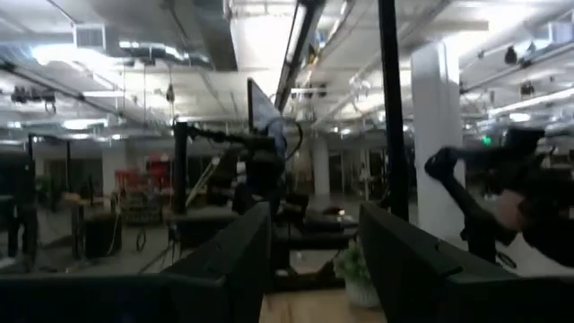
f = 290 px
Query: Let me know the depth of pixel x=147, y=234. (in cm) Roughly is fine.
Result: roughly 413 cm
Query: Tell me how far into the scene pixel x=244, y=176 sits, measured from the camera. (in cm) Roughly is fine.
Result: roughly 52 cm
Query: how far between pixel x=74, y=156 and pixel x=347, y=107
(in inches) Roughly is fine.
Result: roughly 164 in
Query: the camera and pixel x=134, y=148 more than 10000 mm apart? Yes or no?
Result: no
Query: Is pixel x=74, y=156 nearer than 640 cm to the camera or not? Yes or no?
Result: yes
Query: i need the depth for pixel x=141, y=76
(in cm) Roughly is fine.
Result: roughly 438 cm
